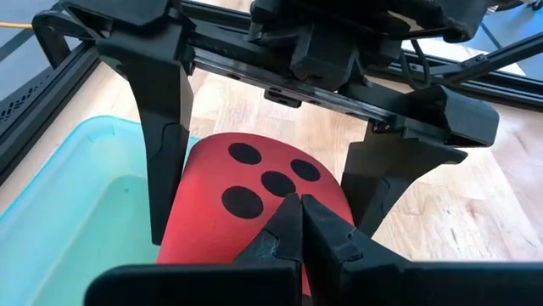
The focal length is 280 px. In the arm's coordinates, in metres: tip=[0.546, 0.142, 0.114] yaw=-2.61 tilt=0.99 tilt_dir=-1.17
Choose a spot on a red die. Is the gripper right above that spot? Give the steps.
Red die: at (246, 169)
Going straight down, the gripper lands at: (263, 265)
Error right in the image ≈ -0.022 m
Error up in the image ≈ 0.016 m
Image right, in the arm's axes = (cos(yaw), sin(yaw)) = (cos(-2.61), sin(-2.61)) = (-0.862, -0.507)
Image up, in the arm's axes = (-sin(yaw), cos(yaw)) = (0.507, -0.862)
Move = error right × image right + error up × image up = -0.022 × (-0.862, -0.507) + 0.016 × (0.507, -0.862) = (0.027, -0.003) m
Goal = tip + move = (0.546, 0.142) + (0.027, -0.003) = (0.573, 0.139) m
Distance to move = √(0.027² + (-0.003)²) = 0.027 m
Lined up (within 0.02 m)? 0.027 ≥ 0.02, so no
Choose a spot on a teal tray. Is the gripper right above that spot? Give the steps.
Teal tray: at (76, 226)
Going straight down, the gripper lands at: (263, 265)
Error right in the image ≈ -0.121 m
Error up in the image ≈ 0.017 m
Image right, in the arm's axes = (cos(yaw), sin(yaw)) = (cos(-2.61), sin(-2.61)) = (-0.862, -0.507)
Image up, in the arm's axes = (-sin(yaw), cos(yaw)) = (0.507, -0.862)
Move = error right × image right + error up × image up = -0.121 × (-0.862, -0.507) + 0.017 × (0.507, -0.862) = (0.113, 0.047) m
Goal = tip + move = (0.546, 0.142) + (0.113, 0.047) = (0.659, 0.189) m
Distance to move = √(0.113² + 0.047²) = 0.122 m
Lined up (within 0.02 m)? 0.122 ≥ 0.02, so no
